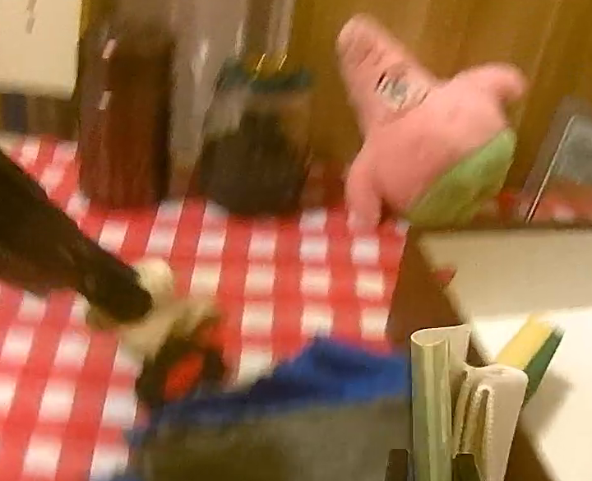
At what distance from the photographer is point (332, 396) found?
16.95 inches

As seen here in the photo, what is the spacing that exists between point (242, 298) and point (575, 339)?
0.330m

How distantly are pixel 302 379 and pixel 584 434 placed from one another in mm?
249

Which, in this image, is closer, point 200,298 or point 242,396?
point 242,396

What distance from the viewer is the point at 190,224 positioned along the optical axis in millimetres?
667

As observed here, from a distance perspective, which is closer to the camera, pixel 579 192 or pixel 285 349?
pixel 285 349

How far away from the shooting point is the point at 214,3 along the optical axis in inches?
58.76

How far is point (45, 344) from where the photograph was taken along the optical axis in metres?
0.508

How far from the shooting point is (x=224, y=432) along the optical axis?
0.404 metres

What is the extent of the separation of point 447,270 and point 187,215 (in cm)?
30.5

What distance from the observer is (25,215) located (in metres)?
0.171

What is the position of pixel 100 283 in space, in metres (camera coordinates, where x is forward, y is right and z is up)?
(0.205, -0.068, -0.013)

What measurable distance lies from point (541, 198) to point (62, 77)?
3.940 feet

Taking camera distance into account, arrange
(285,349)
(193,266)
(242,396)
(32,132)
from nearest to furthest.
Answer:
(242,396), (285,349), (193,266), (32,132)

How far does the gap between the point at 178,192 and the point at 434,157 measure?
297mm

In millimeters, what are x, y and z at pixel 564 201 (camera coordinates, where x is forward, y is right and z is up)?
(650, 302, 50)

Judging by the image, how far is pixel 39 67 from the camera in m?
1.410

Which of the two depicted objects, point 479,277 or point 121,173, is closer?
point 479,277

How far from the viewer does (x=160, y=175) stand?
0.680 meters

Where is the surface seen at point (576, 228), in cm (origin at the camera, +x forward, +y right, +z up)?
(52.4, 25.7, 1.6)

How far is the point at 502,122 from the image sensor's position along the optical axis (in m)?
0.645

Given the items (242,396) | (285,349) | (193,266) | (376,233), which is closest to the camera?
(242,396)

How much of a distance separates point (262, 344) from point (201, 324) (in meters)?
0.057
